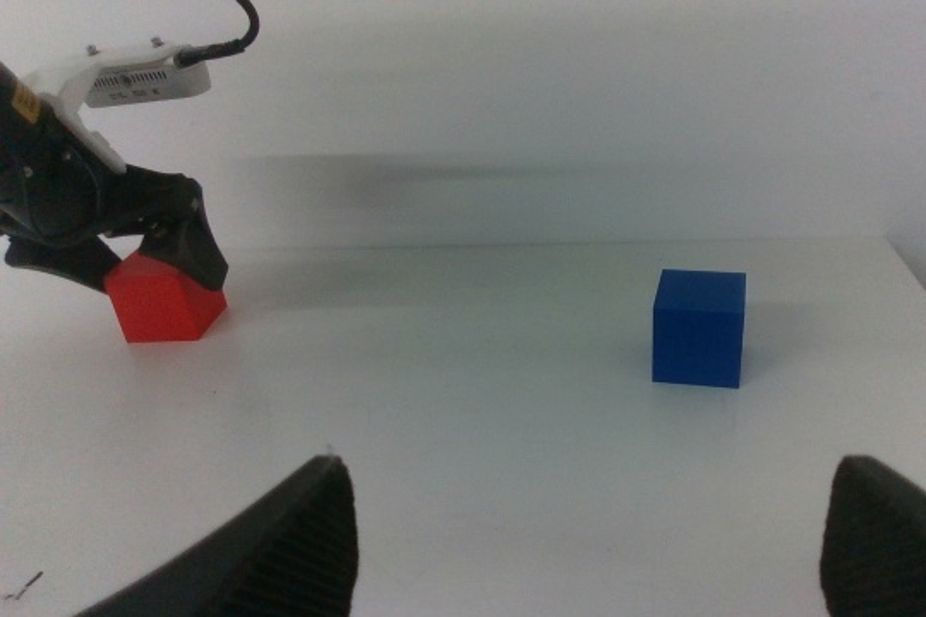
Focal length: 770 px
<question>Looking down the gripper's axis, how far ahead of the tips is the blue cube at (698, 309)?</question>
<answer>Roughly 11.8 in ahead of the tips.</answer>
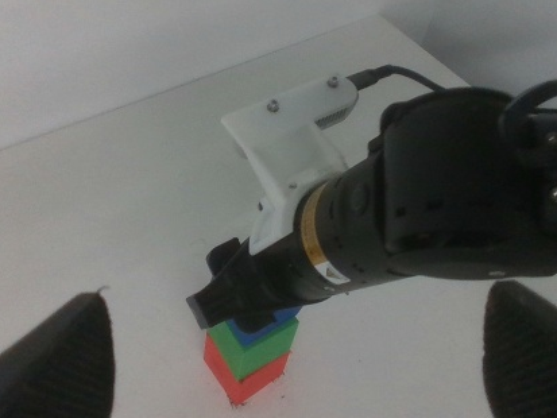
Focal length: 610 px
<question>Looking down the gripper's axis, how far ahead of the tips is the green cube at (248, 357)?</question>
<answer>Roughly 10.1 in ahead of the tips.</answer>
